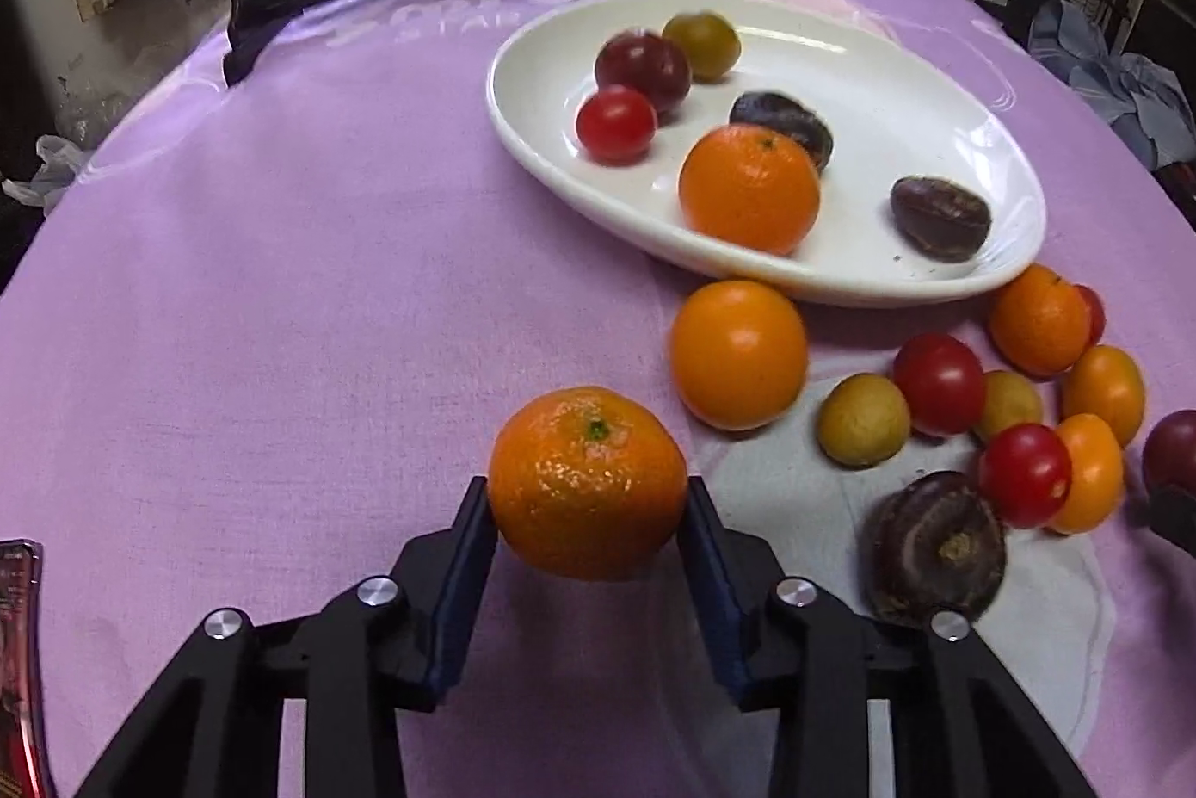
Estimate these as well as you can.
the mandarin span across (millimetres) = 42
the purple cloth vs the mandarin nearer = mandarin
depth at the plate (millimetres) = 170
